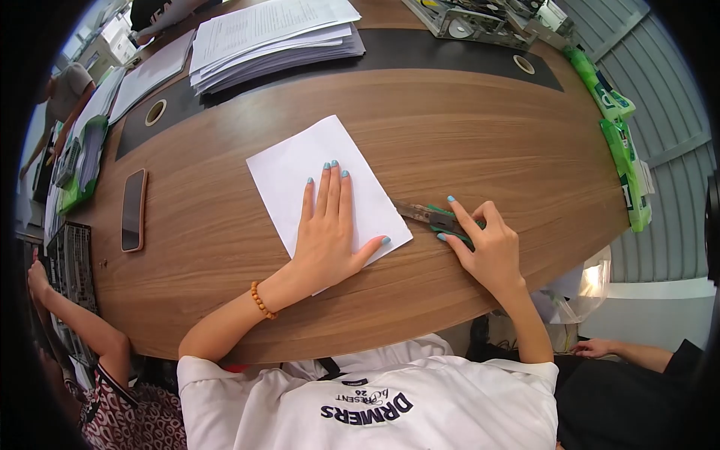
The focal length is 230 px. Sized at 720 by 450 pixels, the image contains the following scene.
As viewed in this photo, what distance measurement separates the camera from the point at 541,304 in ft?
1.779

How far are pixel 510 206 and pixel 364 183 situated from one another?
22.8 centimetres

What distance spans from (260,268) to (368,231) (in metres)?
0.151

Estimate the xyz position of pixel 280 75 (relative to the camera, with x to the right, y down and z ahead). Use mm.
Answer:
(-159, -271, 323)

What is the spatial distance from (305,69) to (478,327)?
1225 mm

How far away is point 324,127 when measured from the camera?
1.012 ft

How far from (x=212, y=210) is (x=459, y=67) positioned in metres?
0.574

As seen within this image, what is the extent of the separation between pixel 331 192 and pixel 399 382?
249mm

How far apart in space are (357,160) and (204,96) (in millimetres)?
338

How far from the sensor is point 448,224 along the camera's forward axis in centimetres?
28.4

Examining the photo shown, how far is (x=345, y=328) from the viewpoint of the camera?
27.7 cm

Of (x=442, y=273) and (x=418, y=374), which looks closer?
(x=418, y=374)

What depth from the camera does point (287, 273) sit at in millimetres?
249

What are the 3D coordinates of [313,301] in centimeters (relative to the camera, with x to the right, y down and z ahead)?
(-7.2, 9.3, 27.9)

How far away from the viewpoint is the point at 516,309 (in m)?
0.245

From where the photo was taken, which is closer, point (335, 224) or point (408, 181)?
point (335, 224)

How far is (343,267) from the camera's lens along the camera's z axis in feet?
0.870

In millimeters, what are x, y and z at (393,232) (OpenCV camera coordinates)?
(30, 5, 292)

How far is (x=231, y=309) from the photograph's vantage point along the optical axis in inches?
8.94

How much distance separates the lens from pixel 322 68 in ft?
1.098

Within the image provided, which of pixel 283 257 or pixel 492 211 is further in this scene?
pixel 283 257
